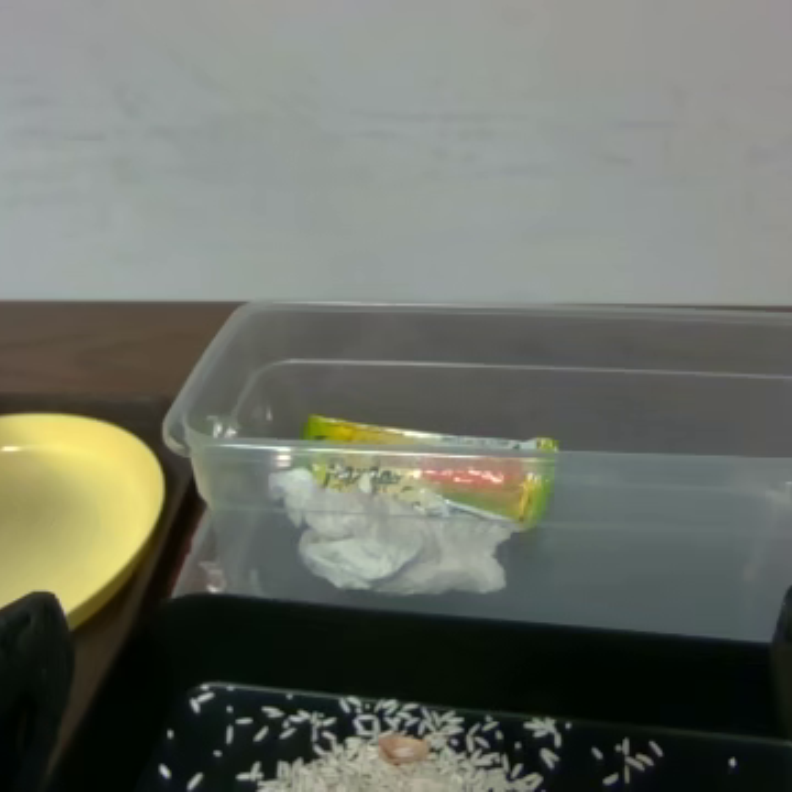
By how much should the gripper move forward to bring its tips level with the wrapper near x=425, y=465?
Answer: about 6.1 in
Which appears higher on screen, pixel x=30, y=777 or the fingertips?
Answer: the fingertips
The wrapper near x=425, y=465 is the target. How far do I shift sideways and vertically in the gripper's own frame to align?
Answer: right by 0.2 in, then down by 2.4 in
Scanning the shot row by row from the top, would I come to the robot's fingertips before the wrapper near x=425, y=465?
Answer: no
